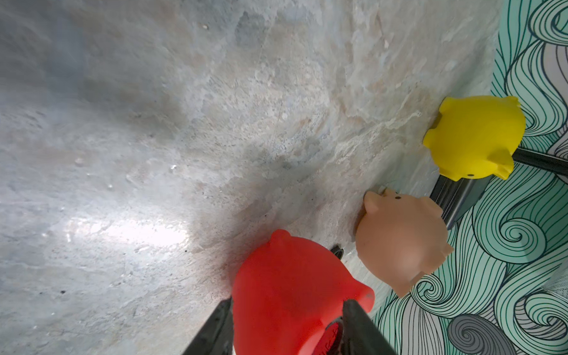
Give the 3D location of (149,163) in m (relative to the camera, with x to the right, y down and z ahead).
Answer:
(-0.073, -0.007, 0.119)

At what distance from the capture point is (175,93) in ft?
0.375

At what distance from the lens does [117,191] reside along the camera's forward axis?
11.5cm

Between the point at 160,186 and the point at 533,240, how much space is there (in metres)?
0.953

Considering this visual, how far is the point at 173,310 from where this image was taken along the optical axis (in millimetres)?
169

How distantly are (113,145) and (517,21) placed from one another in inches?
23.59

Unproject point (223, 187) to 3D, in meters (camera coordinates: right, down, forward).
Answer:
(-0.043, 0.007, 0.153)

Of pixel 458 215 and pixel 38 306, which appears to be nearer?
pixel 38 306

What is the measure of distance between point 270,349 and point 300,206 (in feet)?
0.384

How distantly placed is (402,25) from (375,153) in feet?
0.403

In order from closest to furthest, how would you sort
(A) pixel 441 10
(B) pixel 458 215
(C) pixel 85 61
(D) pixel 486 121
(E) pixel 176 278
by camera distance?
(C) pixel 85 61 < (E) pixel 176 278 < (A) pixel 441 10 < (D) pixel 486 121 < (B) pixel 458 215

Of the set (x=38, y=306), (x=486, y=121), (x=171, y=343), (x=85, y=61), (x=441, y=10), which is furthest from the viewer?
(x=486, y=121)

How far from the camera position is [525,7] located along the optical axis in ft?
1.144

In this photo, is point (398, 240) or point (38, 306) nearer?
point (38, 306)

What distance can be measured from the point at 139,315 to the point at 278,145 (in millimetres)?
153

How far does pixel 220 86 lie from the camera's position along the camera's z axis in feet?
0.413

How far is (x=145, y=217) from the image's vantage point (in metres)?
0.128

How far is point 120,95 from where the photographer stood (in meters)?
0.102

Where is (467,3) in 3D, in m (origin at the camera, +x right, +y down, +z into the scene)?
(0.216, -0.191, 0.256)

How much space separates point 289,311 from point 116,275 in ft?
0.355

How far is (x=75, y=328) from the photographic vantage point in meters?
0.128

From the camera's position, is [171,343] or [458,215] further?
[458,215]

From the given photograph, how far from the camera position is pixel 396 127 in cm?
27.2
